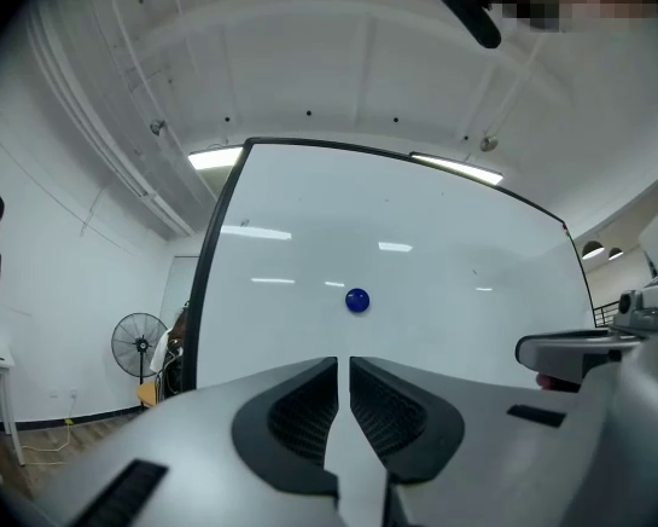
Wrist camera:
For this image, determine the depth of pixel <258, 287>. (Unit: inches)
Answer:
It's roughly 8.6 in from the lens.
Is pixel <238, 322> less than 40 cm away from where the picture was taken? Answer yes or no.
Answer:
yes
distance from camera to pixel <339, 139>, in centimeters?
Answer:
Estimated at 218.1 cm.
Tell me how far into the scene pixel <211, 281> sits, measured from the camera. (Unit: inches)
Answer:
Around 8.5 in.
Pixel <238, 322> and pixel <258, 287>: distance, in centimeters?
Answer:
Somewhere around 4.8 cm.
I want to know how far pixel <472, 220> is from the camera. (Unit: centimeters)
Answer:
Estimated at 29.7 cm.
